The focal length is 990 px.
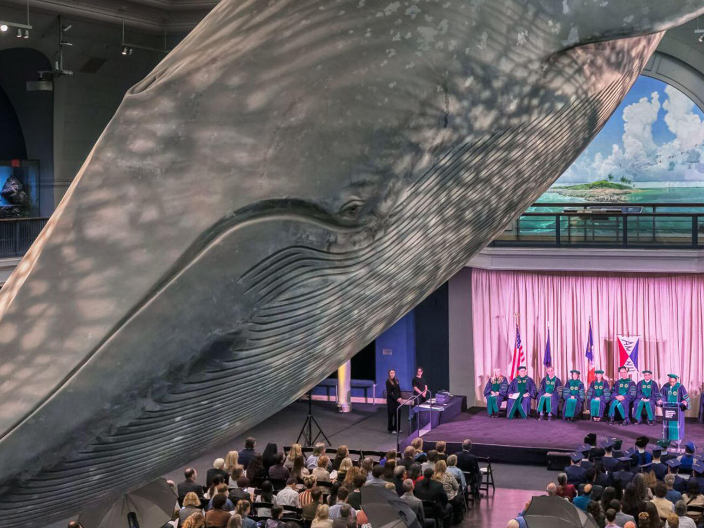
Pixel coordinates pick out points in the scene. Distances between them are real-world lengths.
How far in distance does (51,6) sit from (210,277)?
2498 cm

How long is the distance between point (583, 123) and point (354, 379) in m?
26.1

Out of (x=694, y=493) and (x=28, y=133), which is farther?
(x=28, y=133)

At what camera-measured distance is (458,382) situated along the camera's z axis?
1006 inches

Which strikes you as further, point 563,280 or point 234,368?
point 563,280

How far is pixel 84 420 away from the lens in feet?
3.54

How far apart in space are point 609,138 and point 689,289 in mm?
4909

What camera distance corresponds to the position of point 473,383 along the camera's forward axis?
2529cm

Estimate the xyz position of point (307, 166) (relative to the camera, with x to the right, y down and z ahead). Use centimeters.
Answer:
(-5, -11, 116)

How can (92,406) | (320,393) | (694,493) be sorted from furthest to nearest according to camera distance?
(320,393) > (694,493) > (92,406)

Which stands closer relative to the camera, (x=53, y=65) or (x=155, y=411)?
(x=155, y=411)

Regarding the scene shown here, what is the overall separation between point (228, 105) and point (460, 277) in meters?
23.7

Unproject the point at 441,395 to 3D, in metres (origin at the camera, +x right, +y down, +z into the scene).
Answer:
(2.24, 3.29, 24.69)

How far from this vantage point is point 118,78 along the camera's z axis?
2778cm

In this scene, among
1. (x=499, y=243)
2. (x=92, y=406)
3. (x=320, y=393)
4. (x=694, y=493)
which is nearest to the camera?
(x=92, y=406)

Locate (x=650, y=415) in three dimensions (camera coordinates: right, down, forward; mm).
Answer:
(6921, 3524, 22509)

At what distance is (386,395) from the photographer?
25.2m

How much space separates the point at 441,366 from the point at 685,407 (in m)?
6.51

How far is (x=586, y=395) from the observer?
76.5 feet

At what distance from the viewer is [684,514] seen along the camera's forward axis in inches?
478

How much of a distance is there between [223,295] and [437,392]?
82.2 ft

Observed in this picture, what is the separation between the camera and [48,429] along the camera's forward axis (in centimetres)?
107

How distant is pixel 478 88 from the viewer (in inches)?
49.9
